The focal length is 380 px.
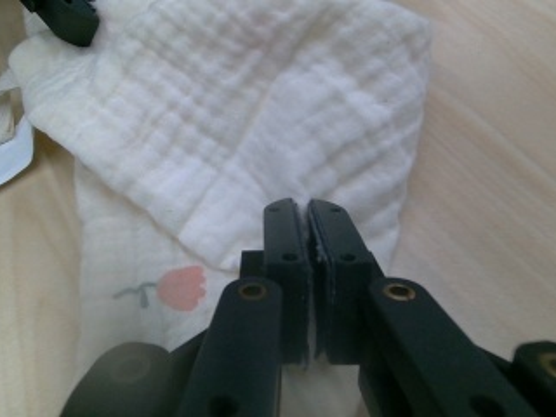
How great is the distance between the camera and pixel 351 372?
100 millimetres

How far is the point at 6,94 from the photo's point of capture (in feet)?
0.519

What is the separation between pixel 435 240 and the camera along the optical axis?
11.6cm

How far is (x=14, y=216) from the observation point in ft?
0.439

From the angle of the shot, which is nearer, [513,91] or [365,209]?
[365,209]

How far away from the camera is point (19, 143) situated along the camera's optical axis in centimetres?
14.8

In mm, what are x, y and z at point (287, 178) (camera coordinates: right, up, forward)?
(3, 8, 102)

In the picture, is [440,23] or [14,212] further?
[440,23]

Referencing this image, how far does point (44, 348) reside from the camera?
11.0 cm

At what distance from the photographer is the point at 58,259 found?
123 mm

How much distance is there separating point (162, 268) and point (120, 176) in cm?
3.0

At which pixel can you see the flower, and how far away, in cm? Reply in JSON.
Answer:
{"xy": [181, 287], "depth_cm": 9.3}

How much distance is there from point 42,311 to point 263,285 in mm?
86

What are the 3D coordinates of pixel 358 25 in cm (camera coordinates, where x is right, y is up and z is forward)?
(2.5, 5.8, 11.9)

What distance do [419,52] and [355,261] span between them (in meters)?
0.087

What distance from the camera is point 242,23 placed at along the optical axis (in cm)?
11.4

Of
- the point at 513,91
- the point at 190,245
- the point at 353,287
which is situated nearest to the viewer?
the point at 353,287

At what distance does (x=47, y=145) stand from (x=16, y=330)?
2.81 inches
